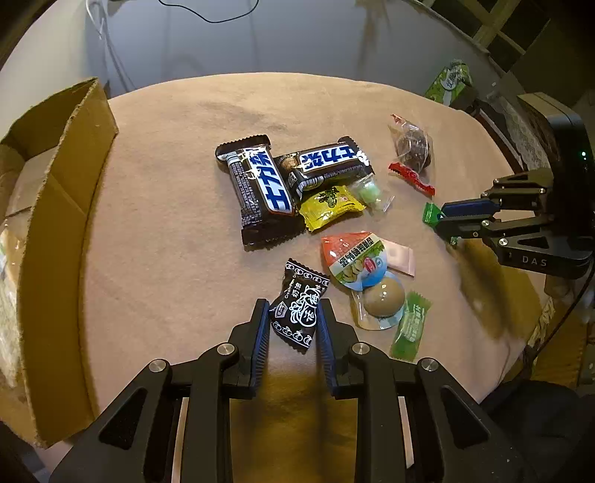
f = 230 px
Prompt: Distance, the black candy wrapper near (298, 308) to the packaged egg near (383, 297) in mm? Roughly is fine.
Response: That's roughly 52 mm.

Prompt: Estimate depth: the black candy wrapper near (298, 308). (Unit: mm) Roughly is fine.
Response: Roughly 121 mm from the viewpoint.

Prompt: distance camera the packaged egg near (383, 297)
(Unit: mm) Roughly is fine.
Response: 129 mm.

Prompt: Find the depth of the round tan-covered table near (167, 208). (Unit: mm) Roughly is fine.
Response: The round tan-covered table near (167, 208) sits about 134 mm away.

Prompt: How far apart, point to point, are the spot at (168, 350) and the round tan-covered table near (167, 208) in mm? Roughly is fine.
Response: 91 mm or so.

